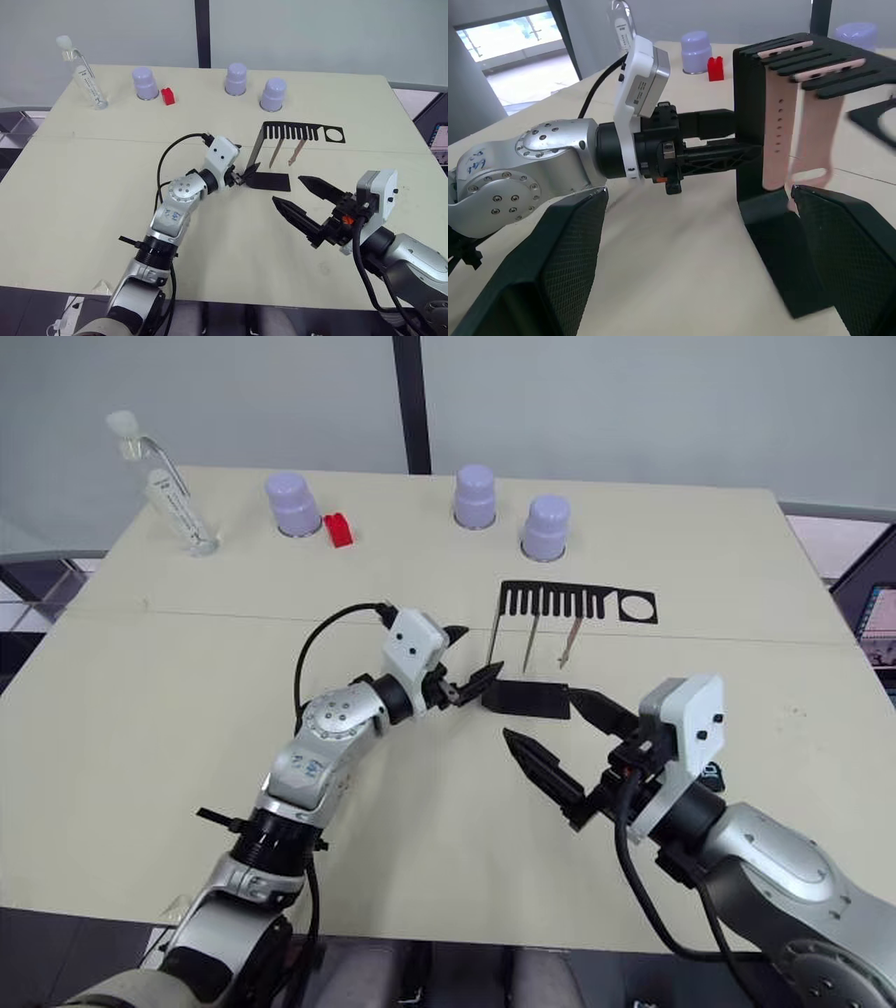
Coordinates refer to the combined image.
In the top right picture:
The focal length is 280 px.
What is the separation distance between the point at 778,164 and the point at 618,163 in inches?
5.23

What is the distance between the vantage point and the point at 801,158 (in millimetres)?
210

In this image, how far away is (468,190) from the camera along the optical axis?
20.1 centimetres

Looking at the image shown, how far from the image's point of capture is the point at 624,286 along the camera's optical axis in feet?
0.821

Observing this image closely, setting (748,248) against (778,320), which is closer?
(778,320)

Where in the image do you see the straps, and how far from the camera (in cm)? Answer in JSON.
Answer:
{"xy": [776, 133], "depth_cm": 20.7}

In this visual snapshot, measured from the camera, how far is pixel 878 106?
0.393 meters

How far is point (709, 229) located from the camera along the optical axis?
11.09 inches

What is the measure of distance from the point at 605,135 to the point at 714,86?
38.4 cm

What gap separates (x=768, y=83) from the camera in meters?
0.178

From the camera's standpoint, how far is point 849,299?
7.1 cm

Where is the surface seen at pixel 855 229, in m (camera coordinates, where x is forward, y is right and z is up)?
(0.068, 0.046, -0.015)

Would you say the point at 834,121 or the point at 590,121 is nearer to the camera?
the point at 834,121

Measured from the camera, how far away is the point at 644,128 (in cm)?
21.6

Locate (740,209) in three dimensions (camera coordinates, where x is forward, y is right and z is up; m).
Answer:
(0.284, 0.071, -0.041)

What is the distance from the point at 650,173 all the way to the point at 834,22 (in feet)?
2.383

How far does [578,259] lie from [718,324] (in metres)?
0.177

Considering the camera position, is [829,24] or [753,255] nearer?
[753,255]
